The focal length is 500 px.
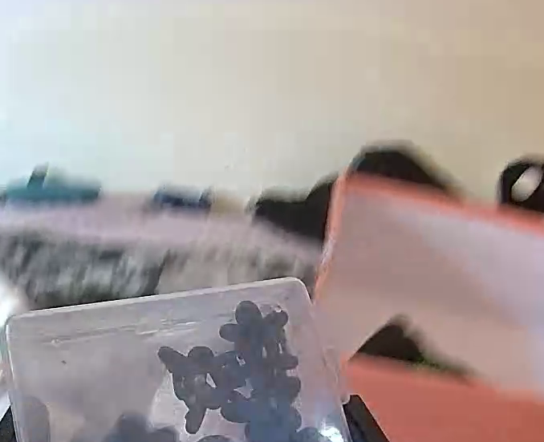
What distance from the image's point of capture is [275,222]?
2.387ft

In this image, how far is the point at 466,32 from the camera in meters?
0.69

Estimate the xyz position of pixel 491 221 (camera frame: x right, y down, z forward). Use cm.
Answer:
(23.3, -0.5, 48.6)

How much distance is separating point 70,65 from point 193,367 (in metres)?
0.82

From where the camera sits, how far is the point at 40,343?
0.09m

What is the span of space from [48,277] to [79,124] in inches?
15.37

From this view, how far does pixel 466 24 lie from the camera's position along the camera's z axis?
0.68 m

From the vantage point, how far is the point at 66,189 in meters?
0.76

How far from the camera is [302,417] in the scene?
9.8 cm

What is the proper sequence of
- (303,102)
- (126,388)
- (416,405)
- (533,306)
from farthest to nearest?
(303,102) > (533,306) > (416,405) > (126,388)

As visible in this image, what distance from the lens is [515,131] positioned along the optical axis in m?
0.73

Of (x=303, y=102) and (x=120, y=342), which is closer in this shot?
(x=120, y=342)

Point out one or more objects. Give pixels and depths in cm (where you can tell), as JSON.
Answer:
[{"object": "open pink cardboard box", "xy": [520, 377], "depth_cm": 42.5}, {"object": "clear plastic box", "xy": [174, 417]}]

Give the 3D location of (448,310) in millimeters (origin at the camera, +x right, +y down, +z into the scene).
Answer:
(200, 94, 521)

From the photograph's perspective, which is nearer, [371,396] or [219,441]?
[219,441]

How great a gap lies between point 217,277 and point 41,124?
1.689ft

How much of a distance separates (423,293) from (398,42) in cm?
40.1

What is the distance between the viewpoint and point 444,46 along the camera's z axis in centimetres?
70.1
